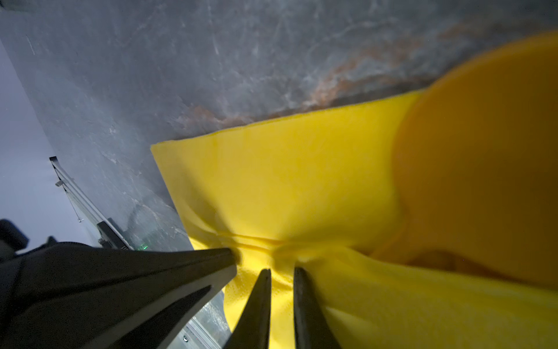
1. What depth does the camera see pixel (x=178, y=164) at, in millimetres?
The camera is separated from pixel (x=178, y=164) by 119 millimetres.
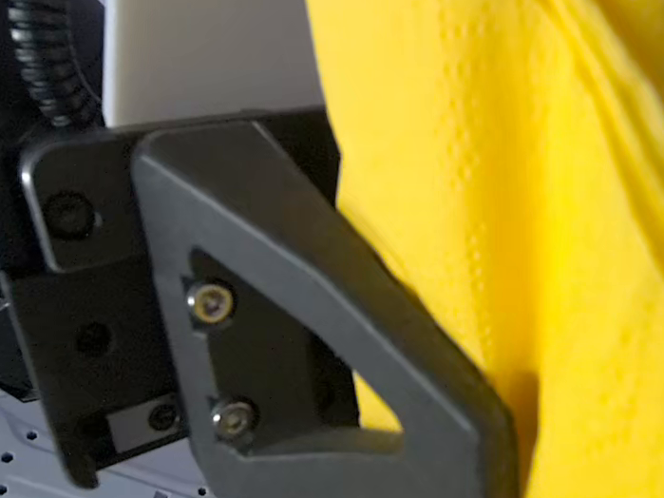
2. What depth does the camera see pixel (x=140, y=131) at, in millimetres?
The camera is separated from pixel (x=140, y=131) by 126 millimetres.
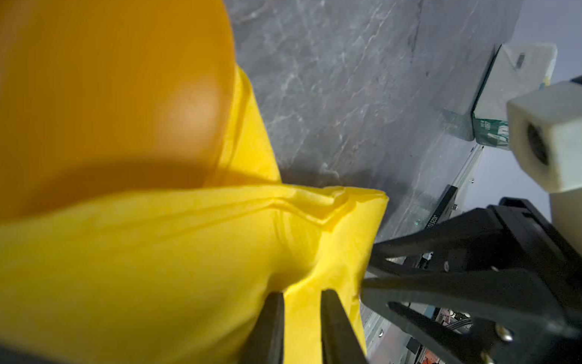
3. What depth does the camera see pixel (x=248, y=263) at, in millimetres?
The camera is separated from pixel (x=248, y=263) by 79 millimetres.
